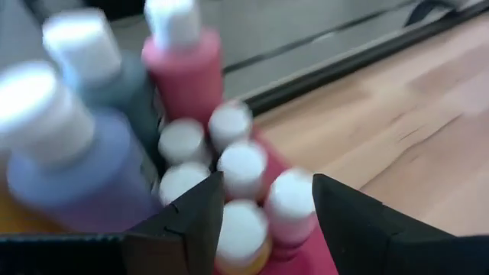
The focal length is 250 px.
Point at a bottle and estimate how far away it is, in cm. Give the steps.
Position in the image: (80, 179)
Edge pixels: (34, 209), (101, 111)
Size in pixels = √((101 - 34)² + (209 - 111)²) = 119 px
Real size ≈ 4.9 cm
Distance from the camera = focal length × real size / size in pixels = 250 × 4.9 / 119 = 10.3 cm
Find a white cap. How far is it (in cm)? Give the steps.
Position in the image: (79, 39)
Edge pixels: (54, 59), (111, 33)
Size in pixels = √((111 - 54)² + (59 - 33)²) = 63 px
Real size ≈ 2.9 cm
Distance from the camera = focal length × real size / size in pixels = 250 × 2.9 / 63 = 11.5 cm
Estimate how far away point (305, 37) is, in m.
2.00
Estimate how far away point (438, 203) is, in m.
0.23
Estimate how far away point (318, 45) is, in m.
1.91
